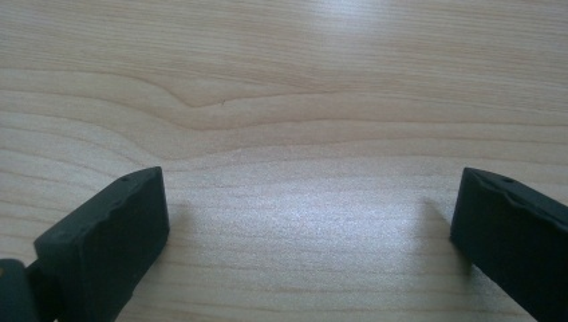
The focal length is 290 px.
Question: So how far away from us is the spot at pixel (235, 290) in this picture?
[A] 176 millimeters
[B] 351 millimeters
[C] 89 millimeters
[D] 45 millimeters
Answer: [C] 89 millimeters

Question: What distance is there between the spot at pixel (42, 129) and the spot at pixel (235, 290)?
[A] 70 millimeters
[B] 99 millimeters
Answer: [B] 99 millimeters

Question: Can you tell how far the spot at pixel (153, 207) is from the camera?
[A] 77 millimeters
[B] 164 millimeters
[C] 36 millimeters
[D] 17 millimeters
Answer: [A] 77 millimeters

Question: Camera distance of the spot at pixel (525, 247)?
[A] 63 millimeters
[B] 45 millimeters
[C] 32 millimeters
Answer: [A] 63 millimeters

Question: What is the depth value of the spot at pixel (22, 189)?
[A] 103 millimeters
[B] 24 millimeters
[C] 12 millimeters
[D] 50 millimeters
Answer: [A] 103 millimeters

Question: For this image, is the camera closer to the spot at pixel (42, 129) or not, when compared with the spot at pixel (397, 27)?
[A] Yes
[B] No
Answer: [A] Yes

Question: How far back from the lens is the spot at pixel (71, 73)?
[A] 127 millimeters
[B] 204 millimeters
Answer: [A] 127 millimeters

